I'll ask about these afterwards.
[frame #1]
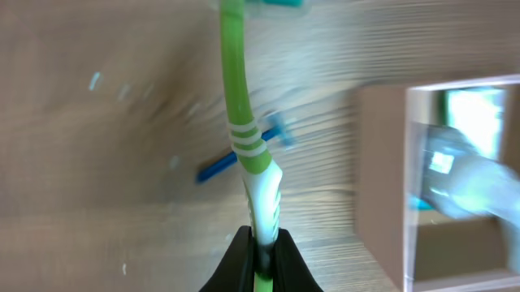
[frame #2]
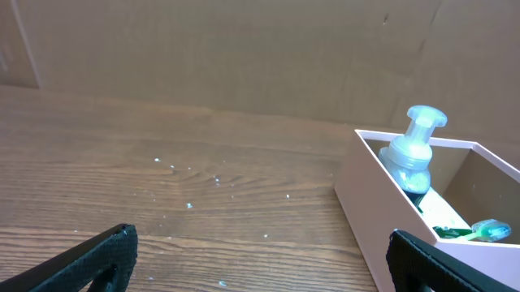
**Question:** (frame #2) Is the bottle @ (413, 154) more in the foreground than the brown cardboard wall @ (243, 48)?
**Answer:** yes

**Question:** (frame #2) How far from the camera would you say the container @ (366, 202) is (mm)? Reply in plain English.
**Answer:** I'd estimate 303 millimetres.

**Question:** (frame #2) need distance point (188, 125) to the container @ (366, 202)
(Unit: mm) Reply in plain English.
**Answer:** I'd say 362 millimetres.

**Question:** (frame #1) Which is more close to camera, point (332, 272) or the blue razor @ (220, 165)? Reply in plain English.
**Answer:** Pretty sure it's the blue razor @ (220, 165).

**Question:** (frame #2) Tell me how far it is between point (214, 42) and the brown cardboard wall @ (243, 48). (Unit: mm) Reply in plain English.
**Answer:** The distance is about 60 millimetres.

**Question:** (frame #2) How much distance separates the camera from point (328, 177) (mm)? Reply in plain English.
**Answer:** I'd estimate 430 millimetres.

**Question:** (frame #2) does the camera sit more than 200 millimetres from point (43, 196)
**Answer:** yes

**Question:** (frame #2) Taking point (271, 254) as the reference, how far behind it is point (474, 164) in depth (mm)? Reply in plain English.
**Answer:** Point (474, 164) is farther by 79 millimetres.

